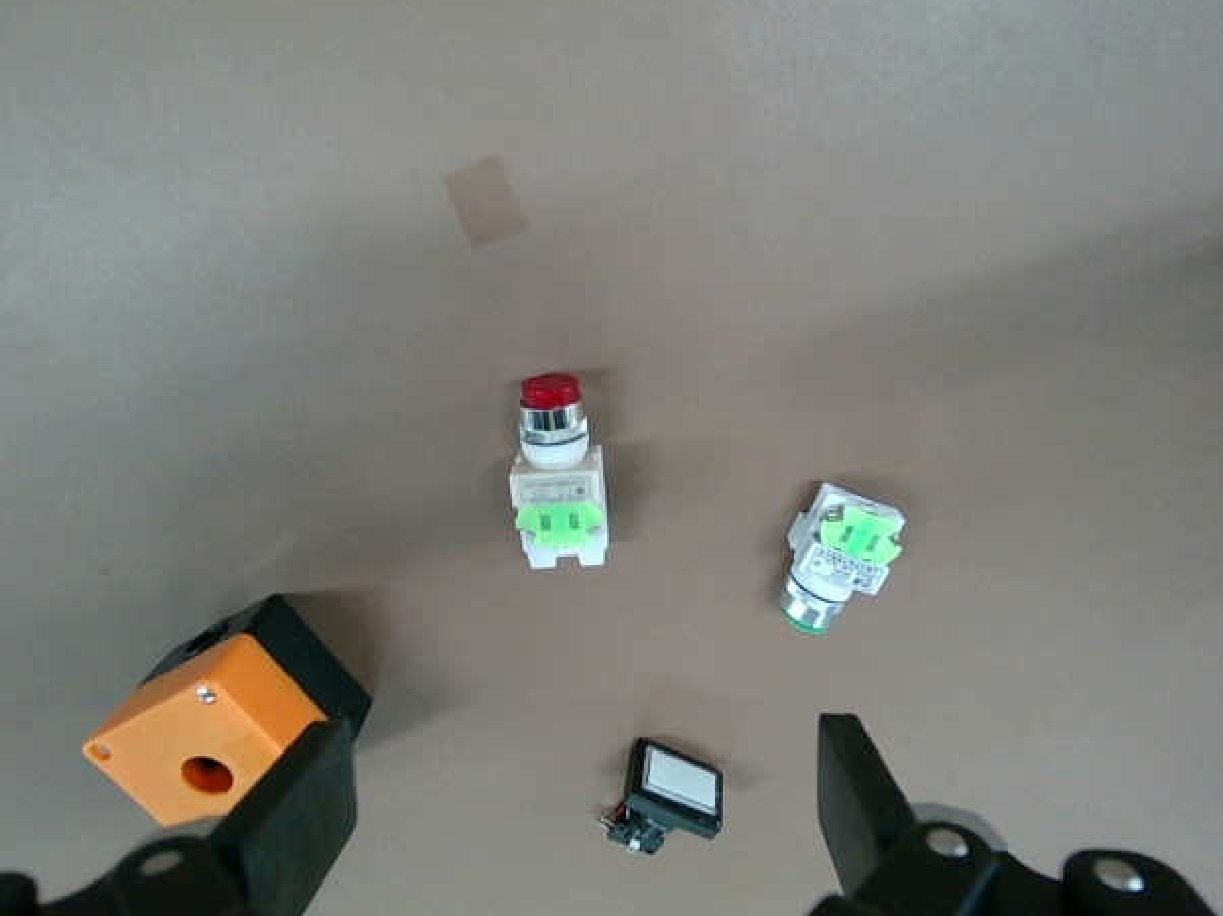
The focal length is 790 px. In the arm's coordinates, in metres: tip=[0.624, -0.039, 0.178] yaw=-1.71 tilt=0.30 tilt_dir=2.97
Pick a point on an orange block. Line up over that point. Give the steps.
Orange block: pixel (198, 734)
Spot straight below the gripper: (619, 416)
Offset right in the image ≈ -0.175 m
Offset up in the image ≈ -0.111 m
Image right, in the arm's axes = (cos(yaw), sin(yaw)) = (cos(-1.71), sin(-1.71)) = (-0.139, -0.990)
Image up, in the arm's axes = (-sin(yaw), cos(yaw)) = (0.990, -0.139)
Move = offset right × image right + offset up × image up = -0.175 × (-0.139, -0.990) + (-0.111) × (0.990, -0.139) = (-0.086, 0.189) m
Target = tip + move = (0.624, -0.039) + (-0.086, 0.189) = (0.538, 0.150) m
Distance to move = √((-0.086)² + 0.189²) = 0.208 m
Lined up before the move (within 0.02 m)? 0.208 ≥ 0.02, so no
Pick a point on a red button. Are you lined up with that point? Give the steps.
Red button: pixel (555, 476)
Spot straight below the gripper: (619, 416)
Offset right in the image ≈ -0.025 m
Offset up in the image ≈ -0.014 m
Image right, in the arm's axes = (cos(yaw), sin(yaw)) = (cos(-1.71), sin(-1.71)) = (-0.139, -0.990)
Image up, in the arm's axes = (-sin(yaw), cos(yaw)) = (0.990, -0.139)
Move = offset right × image right + offset up × image up = -0.025 × (-0.139, -0.990) + (-0.014) × (0.990, -0.139) = (-0.010, 0.027) m
Target = tip + move = (0.624, -0.039) + (-0.010, 0.027) = (0.614, -0.012) m
Distance to move = √((-0.010)² + 0.027²) = 0.029 m
Lined up (within 0.02 m)? 0.029 ≥ 0.02, so no
